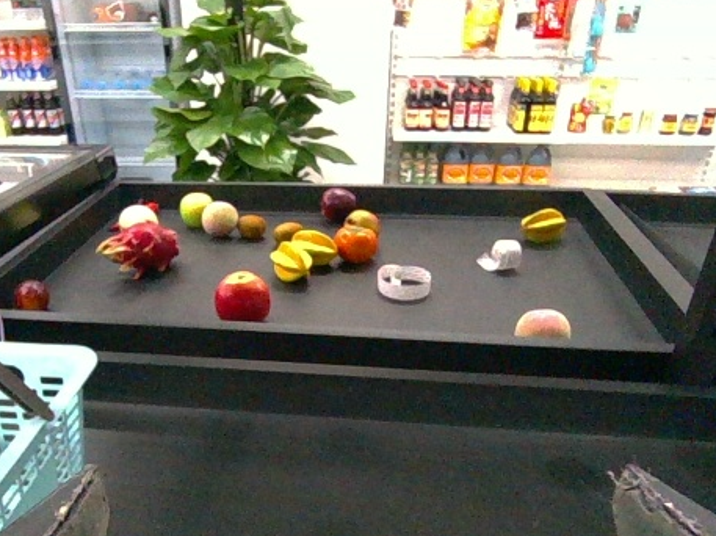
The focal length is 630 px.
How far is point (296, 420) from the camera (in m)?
0.834
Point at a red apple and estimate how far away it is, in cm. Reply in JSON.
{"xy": [243, 293], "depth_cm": 103.6}
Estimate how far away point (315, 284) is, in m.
1.218
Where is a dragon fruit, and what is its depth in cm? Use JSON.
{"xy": [146, 246], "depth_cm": 121.1}
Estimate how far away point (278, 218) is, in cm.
152.9
